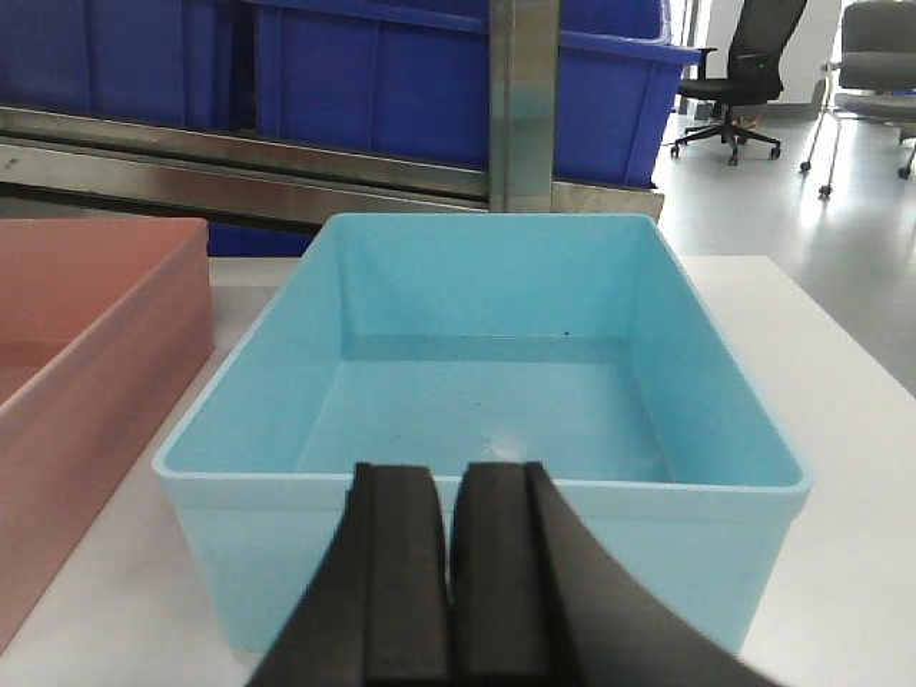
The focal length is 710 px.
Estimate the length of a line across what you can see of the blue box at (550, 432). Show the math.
Real span ≈ 23.9 cm
Edges: (172, 434), (780, 432)
Apparent span = √((780 − 172)² + (434 − 432)²) = 608 px
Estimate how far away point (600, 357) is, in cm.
52.3
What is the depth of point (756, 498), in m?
0.252
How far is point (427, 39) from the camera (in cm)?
71.0
